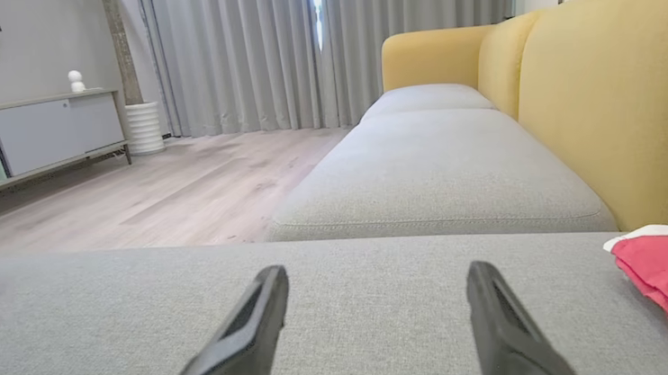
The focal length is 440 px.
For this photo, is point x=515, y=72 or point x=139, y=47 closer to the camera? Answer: Point x=515, y=72.
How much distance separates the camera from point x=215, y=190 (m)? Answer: 2.28 meters.
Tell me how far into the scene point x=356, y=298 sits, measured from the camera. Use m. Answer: 0.36 meters.
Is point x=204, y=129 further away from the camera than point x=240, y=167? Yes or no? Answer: Yes.
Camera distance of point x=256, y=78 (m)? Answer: 3.98 meters.
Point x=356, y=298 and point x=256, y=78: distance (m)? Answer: 3.82 meters.
